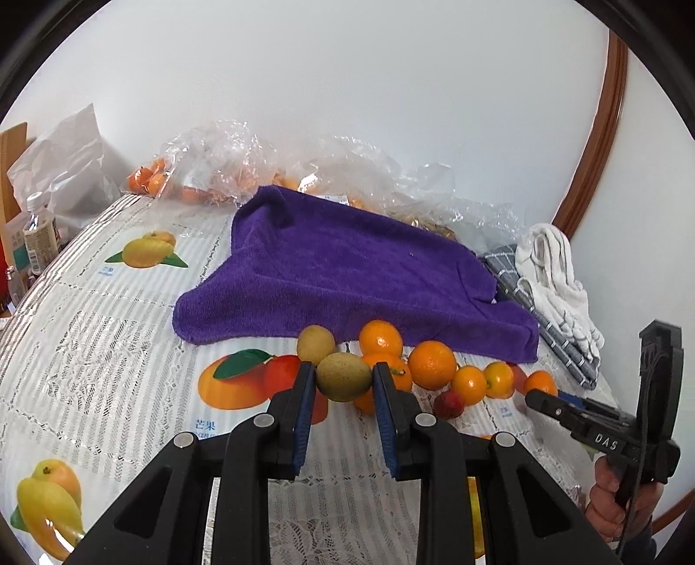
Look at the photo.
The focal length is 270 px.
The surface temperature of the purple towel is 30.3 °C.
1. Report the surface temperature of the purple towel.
The surface temperature of the purple towel is 30.3 °C.
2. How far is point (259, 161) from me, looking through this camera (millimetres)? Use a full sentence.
From the look of it, point (259, 161) is 325 mm from the camera.
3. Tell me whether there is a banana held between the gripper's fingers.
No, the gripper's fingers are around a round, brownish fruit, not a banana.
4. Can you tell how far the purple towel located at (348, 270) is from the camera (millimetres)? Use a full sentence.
In this image, the depth of the purple towel located at (348, 270) is roughly 283 mm.
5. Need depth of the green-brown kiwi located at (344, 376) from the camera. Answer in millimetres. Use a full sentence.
Measured from the camera, the green-brown kiwi located at (344, 376) is 111 mm away.
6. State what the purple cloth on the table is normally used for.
It looks like a towel, which is normally used for drying or wiping things.
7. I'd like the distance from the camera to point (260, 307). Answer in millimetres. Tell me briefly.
Point (260, 307) appears at a camera distance of 177 mm.
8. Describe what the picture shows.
A black two-fingered gripper holds a round brownish fruit over a table with a fruit-patterned cover, with a purple towel, orange fruits and clear plastic bags behind it, and a hand holding a black device at the right.
